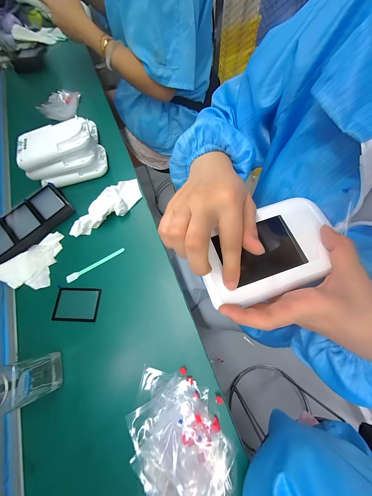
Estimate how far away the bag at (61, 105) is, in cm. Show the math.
Endpoints: (36, 107), (78, 107)
Real size ≈ 12.2 cm
Apparent size = 78 - 36 = 42 px
Focal length ≈ 180 px
Distance from the camera = focal length × real size / apparent size = 180 × 12.2 / 42 = 52.3 cm
